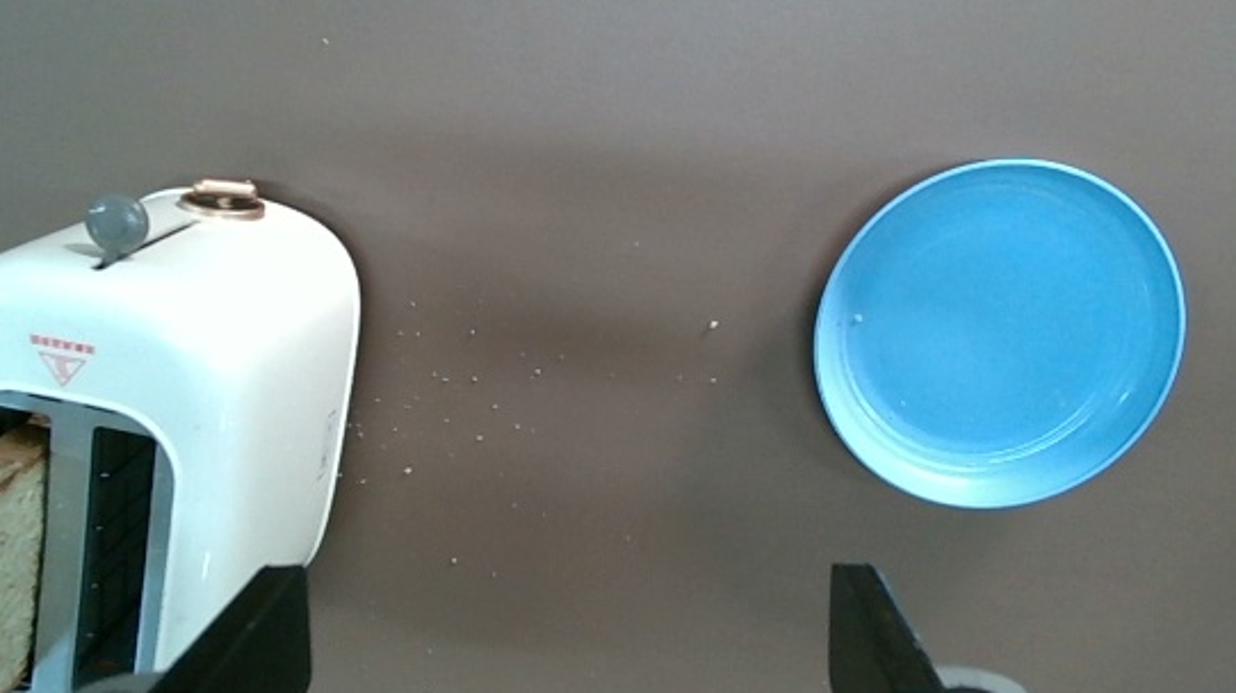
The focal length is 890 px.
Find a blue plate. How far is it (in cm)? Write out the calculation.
Location: (1002, 318)
Edge pixels: (869, 464), (1132, 201)
Size in pixels = √((1132 - 869)² + (464 - 201)²) = 372 px
Real size ≈ 19.7 cm
Distance from the camera = focal length × real size / size in pixels = 890 × 19.7 / 372 = 47.1 cm
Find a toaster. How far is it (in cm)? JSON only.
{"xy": [181, 352], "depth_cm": 33.1}
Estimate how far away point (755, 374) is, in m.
0.505
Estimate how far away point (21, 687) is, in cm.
36.9
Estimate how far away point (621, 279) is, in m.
0.493
